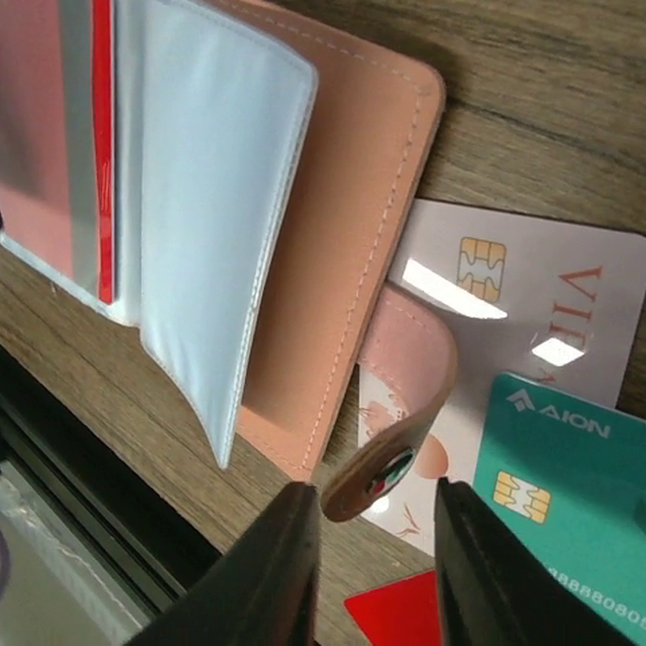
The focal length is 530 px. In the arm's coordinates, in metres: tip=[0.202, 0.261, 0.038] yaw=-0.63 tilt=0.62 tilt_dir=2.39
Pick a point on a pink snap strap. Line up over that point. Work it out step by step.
Pink snap strap: pixel (413, 347)
Where the gripper would land: (443, 446)
Offset right in the picture ≈ -0.007 m
Offset up in the picture ≈ 0.023 m
Picture right, in the arm's axes = (cos(yaw), sin(yaw)) = (cos(-0.63), sin(-0.63)) = (0.808, -0.589)
Picture up, in the arm's axes = (-sin(yaw), cos(yaw)) = (0.589, 0.808)
Move = offset right * picture right + offset up * picture up = -0.007 * (0.808, -0.589) + 0.023 * (0.589, 0.808) = (0.008, 0.023) m
New position = tip + move = (0.202, 0.261) + (0.008, 0.023) = (0.210, 0.284) m
Length of the move = sqrt(0.008^2 + 0.023^2) = 0.024 m
Already lined up (within 0.02 m)? 0.024 >= 0.02, so no
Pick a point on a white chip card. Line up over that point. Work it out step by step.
White chip card: pixel (532, 298)
Where the gripper would land: (443, 446)
Offset right in the picture ≈ 0.016 m
Offset up in the picture ≈ 0.038 m
Picture right, in the arm's axes = (cos(yaw), sin(yaw)) = (cos(-0.63), sin(-0.63)) = (0.808, -0.589)
Picture up, in the arm's axes = (-sin(yaw), cos(yaw)) = (0.589, 0.808)
Move = offset right * picture right + offset up * picture up = 0.016 * (0.808, -0.589) + 0.038 * (0.589, 0.808) = (0.035, 0.021) m
New position = tip + move = (0.202, 0.261) + (0.035, 0.021) = (0.237, 0.282) m
Length of the move = sqrt(0.035^2 + 0.021^2) = 0.041 m
Already lined up (within 0.02 m)? 0.041 >= 0.02, so no
